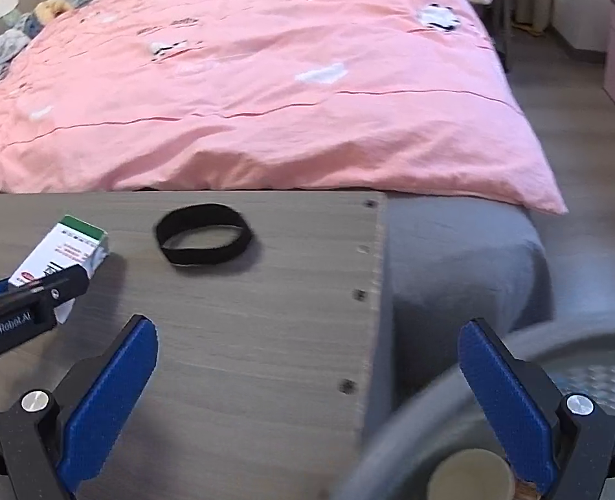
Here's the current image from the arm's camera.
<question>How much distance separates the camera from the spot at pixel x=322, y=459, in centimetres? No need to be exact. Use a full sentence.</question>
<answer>Seen from the camera, the spot at pixel x=322, y=459 lies at a depth of 17 centimetres.</answer>
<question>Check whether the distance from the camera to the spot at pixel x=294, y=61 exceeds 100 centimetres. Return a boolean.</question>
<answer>False</answer>
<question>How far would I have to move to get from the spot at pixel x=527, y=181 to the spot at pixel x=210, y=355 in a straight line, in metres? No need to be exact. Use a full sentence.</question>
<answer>The segment joining the spot at pixel x=527, y=181 and the spot at pixel x=210, y=355 has a length of 0.39 metres.</answer>
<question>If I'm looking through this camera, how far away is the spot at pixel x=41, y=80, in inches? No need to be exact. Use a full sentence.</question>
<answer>From the lens, the spot at pixel x=41, y=80 is about 33 inches away.</answer>
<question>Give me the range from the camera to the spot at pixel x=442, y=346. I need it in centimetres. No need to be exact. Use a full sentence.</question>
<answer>In camera coordinates, the spot at pixel x=442, y=346 has a depth of 40 centimetres.</answer>
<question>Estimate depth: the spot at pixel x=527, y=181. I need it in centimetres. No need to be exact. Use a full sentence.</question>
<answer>Along the camera's viewing axis, the spot at pixel x=527, y=181 is 40 centimetres out.</answer>
